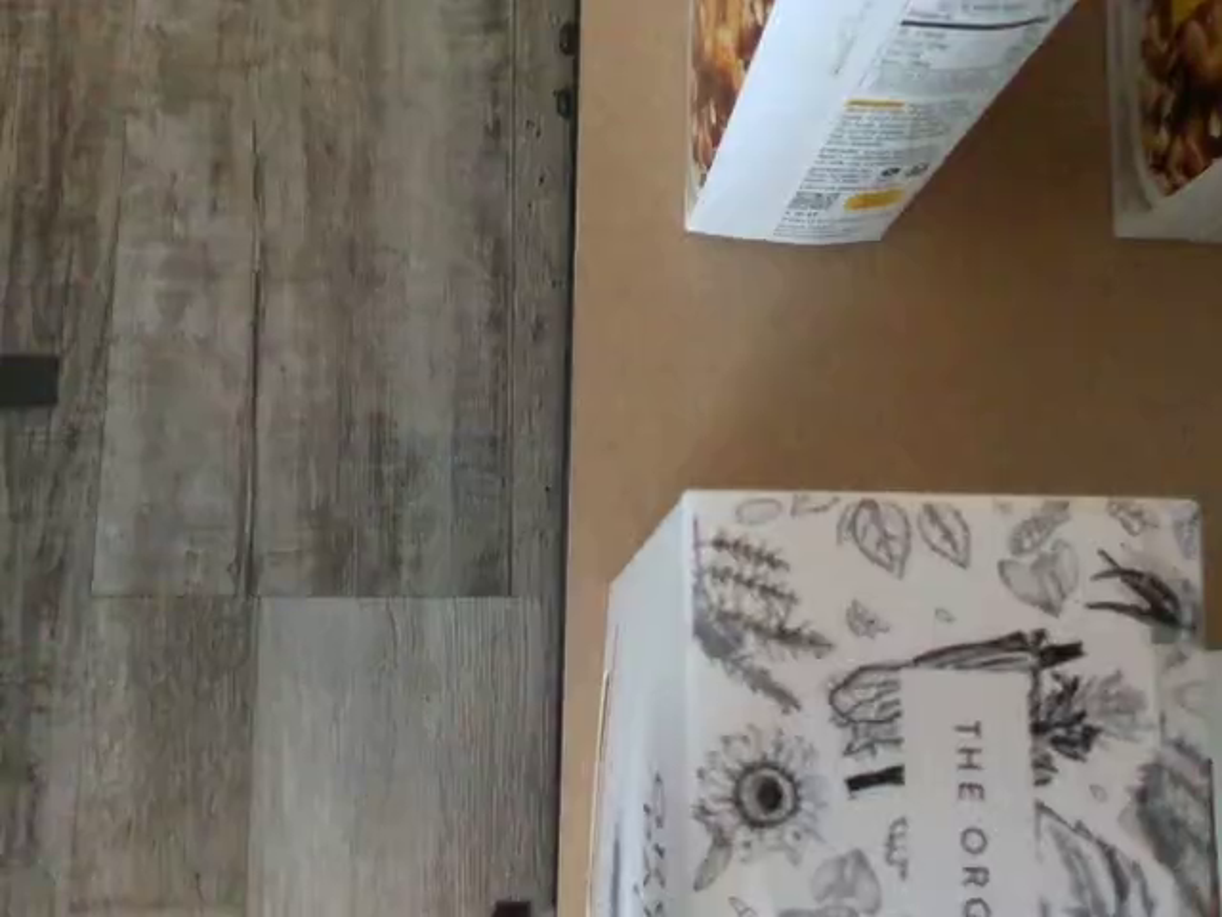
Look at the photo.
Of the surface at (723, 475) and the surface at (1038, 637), the surface at (1038, 637) is higher.
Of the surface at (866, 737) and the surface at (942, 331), the surface at (942, 331) is lower.
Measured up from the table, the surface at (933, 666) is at 186 mm.
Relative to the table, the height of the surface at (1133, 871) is 188 mm.
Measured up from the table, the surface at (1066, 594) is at 186 mm.
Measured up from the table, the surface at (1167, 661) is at 186 mm.
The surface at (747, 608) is 184 mm above the table.
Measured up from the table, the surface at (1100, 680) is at 186 mm.
